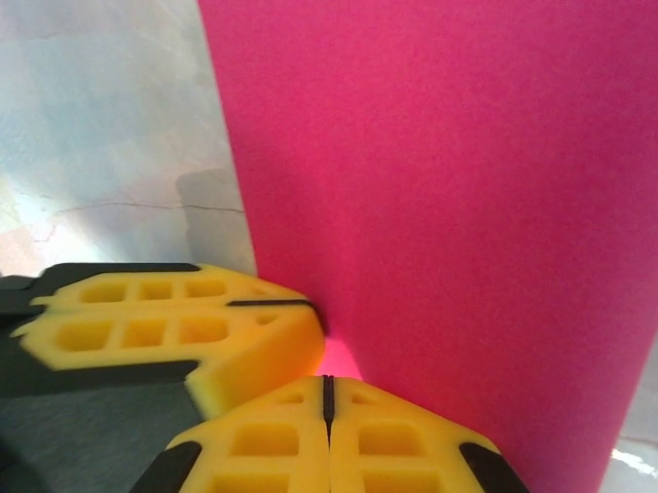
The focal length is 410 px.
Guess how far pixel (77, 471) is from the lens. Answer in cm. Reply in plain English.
Pixel (77, 471) sits 8 centimeters from the camera.
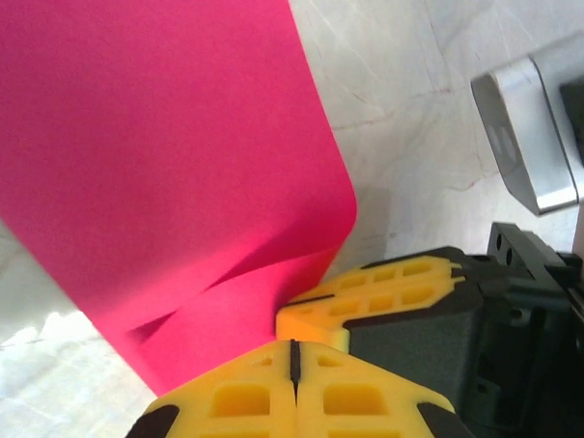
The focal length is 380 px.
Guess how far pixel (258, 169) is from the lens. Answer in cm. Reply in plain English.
Pixel (258, 169) sits 12 centimeters from the camera.
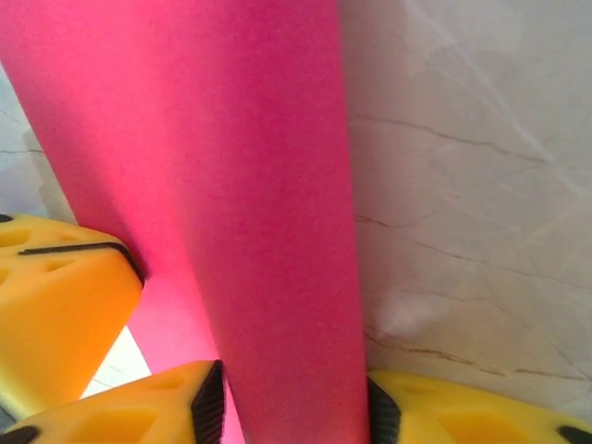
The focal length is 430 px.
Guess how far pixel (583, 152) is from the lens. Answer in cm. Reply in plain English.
Pixel (583, 152) sits 5 centimeters from the camera.
